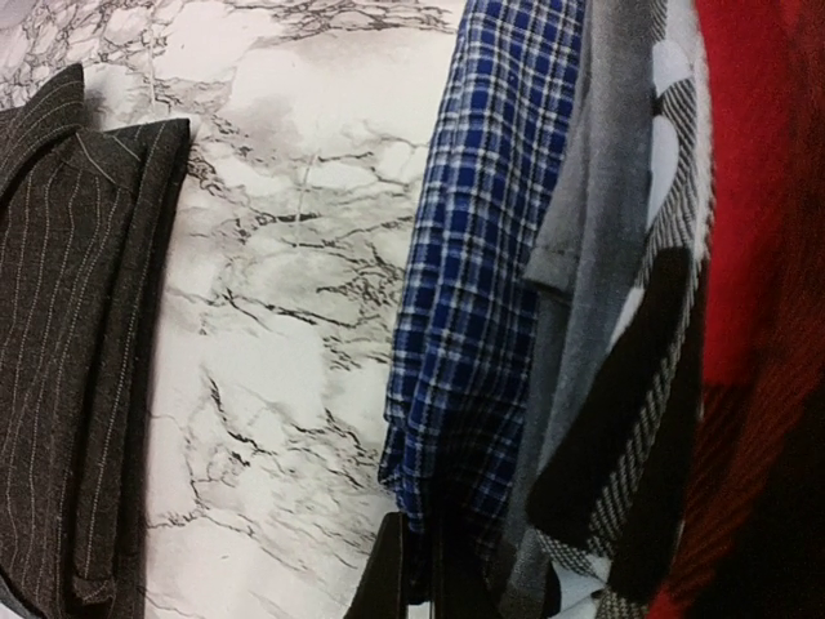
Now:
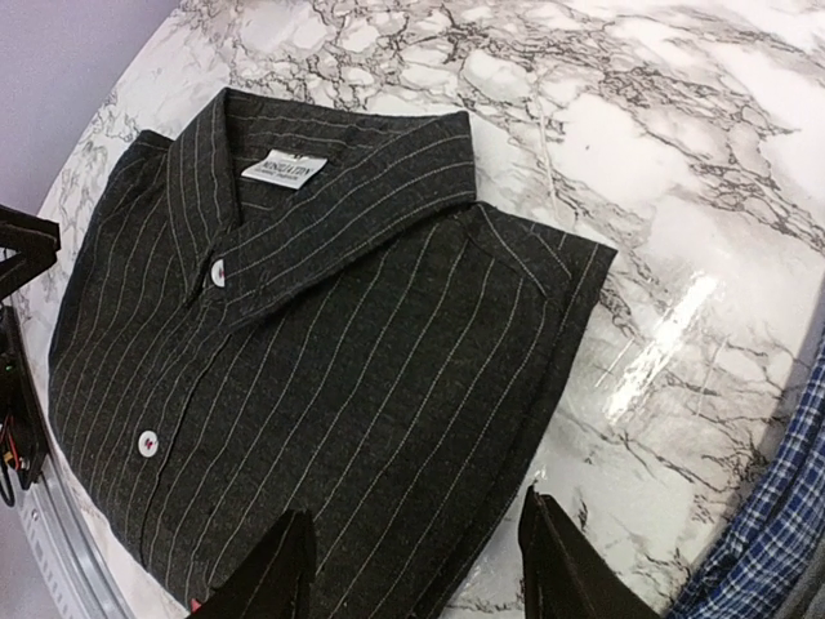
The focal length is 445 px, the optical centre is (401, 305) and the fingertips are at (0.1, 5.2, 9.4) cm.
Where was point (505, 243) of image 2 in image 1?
[88, 153]
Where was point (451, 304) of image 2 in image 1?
[55, 223]
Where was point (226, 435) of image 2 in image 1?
out of view
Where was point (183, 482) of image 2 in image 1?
out of view
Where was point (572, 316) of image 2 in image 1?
[143, 192]
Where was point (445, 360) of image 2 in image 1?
[59, 273]
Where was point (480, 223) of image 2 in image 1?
[74, 147]
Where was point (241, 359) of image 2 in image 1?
out of view
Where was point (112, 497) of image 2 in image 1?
out of view
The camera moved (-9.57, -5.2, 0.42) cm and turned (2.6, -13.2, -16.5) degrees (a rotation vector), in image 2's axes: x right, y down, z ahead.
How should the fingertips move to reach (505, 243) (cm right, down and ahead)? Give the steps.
Match in image 1: (88, 153)
Lens distortion: too large to triangulate
Depth by eye: about 14.4 cm
Right of the camera: about 3.5 cm
Down from the camera: about -2.1 cm
From the fingertips = (right, down, depth) - fingertips = (3.5, -2.1, 14.4) - (0.1, 5.2, 9.4) = (3.4, -7.3, 5.0) cm
Between the fingers? no
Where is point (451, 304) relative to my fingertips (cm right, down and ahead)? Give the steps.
Match in image 1: (55, 223)
Lens distortion: too large to triangulate
Depth by eye: about 14.4 cm
Right of the camera = (x - centre x) * depth / focal length = (451 - 401) * 14.4 / 445 = 1.6 cm
Down from the camera = (y - centre y) * depth / focal length = (304 - 305) * 14.4 / 445 = 0.0 cm
From the fingertips = (right, down, depth) - fingertips = (1.6, 0.0, 14.4) - (0.1, 5.2, 9.4) = (1.5, -5.2, 5.0) cm
Between the fingers? no
